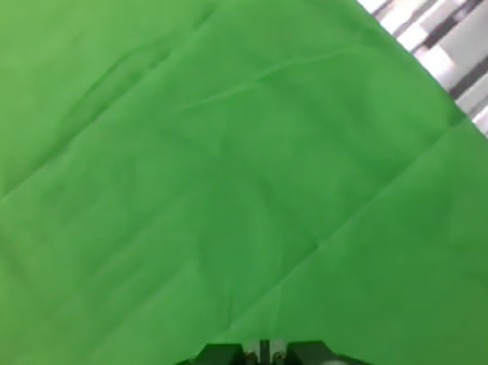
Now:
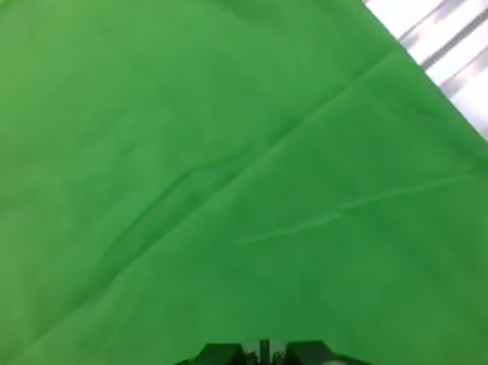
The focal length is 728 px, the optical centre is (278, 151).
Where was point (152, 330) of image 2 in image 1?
[99, 183]
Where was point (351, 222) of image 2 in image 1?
[262, 88]
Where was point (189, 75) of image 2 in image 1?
out of view
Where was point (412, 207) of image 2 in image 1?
[313, 74]
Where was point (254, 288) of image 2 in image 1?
[182, 146]
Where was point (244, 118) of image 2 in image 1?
[173, 7]
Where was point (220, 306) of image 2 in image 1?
[155, 161]
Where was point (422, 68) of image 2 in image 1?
out of view
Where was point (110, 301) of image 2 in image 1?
[65, 160]
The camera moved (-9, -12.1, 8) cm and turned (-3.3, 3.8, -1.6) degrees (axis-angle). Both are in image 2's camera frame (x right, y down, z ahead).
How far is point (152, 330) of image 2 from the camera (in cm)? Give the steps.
Match in image 1: (99, 183)
Lens distortion: small
Without the rotation = (99, 183) rotated by (3.3, -3.8, 1.6) degrees = (47, 135)
Parallax in y = 135 - 330 = -195 px
Pixels from centre = 135 - 151 = -16 px
Depth = (focal length × move down - pixels from centre × move ahead) / parallax = (728 × (-12.1) - (-16) × 8) / (-195) = (-8808.8 - (-128)) / (-195) = -8680.8 / (-195) = 44.5 cm
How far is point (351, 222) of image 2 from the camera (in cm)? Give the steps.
Match in image 1: (262, 88)
Lens distortion: small
Without the rotation = (262, 88) rotated by (3.3, -3.8, 1.6) degrees = (216, 44)
Parallax in y = 44 - 222 = -178 px
Pixels from centre = 44 - 151 = -107 px
Depth = (focal length × move down - pixels from centre × move ahead) / parallax = (728 × (-12.1) - (-107) × 8) / (-178) = (-8808.8 - (-856)) / (-178) = -7952.8 / (-178) = 44.7 cm
